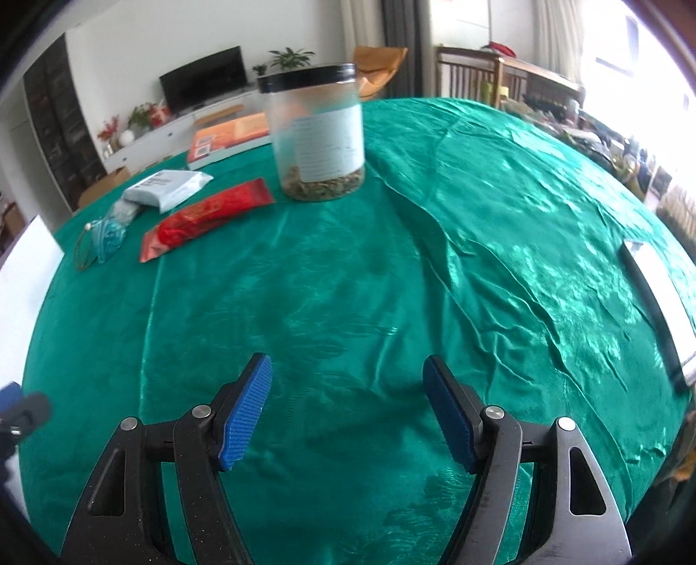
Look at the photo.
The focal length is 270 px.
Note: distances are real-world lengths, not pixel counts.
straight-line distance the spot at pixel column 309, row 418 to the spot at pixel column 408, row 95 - 275 centimetres.
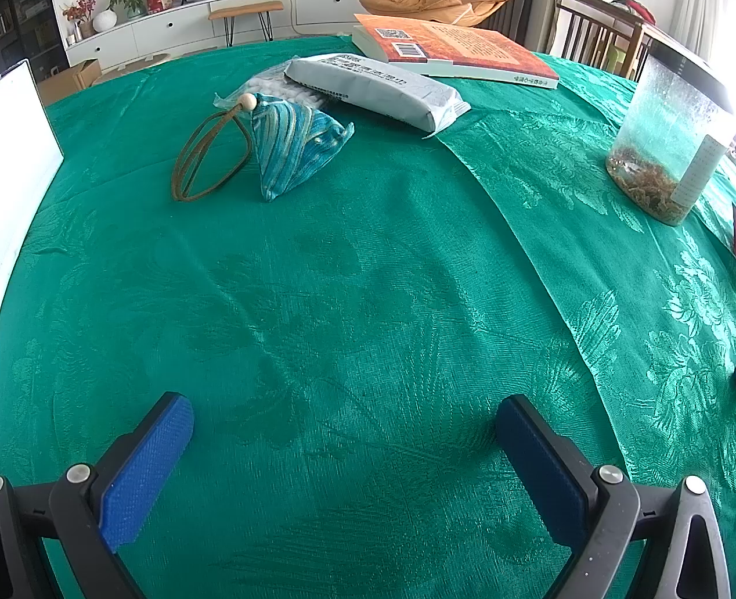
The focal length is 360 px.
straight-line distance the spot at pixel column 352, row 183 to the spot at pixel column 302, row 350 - 10 centimetres.
